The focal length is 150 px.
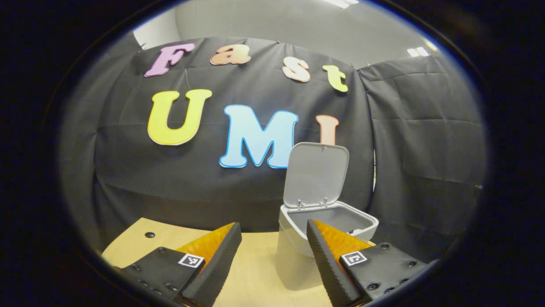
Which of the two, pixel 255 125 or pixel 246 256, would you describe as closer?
pixel 246 256

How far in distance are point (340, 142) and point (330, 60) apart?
2.528 feet

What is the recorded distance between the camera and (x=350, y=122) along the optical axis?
32.51 inches

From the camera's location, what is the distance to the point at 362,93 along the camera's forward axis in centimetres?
89.1

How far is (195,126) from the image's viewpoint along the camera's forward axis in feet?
1.900

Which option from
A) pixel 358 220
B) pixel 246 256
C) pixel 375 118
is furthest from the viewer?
pixel 375 118

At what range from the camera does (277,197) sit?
2.231 feet

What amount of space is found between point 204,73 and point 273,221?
3.159ft

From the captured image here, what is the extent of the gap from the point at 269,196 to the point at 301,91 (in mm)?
680

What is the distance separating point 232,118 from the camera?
616 mm

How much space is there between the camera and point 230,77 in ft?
2.078

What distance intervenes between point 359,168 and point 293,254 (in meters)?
0.776

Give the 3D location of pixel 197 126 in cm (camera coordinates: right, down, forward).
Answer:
(-33.8, -14.6, 58.2)

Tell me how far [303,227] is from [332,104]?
79.7 centimetres

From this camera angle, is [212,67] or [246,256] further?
[212,67]

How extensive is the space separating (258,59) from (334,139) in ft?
2.291

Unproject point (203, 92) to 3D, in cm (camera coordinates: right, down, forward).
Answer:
(-33.2, -33.9, 58.4)

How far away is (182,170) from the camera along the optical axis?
1.831ft

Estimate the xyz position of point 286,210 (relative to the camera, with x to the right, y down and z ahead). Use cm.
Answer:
(4.0, 18.3, 38.0)

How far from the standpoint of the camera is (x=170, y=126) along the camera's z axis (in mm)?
551

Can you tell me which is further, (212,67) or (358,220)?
(212,67)

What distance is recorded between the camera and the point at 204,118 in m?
0.589

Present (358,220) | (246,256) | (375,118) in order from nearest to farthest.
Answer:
(358,220) < (246,256) < (375,118)
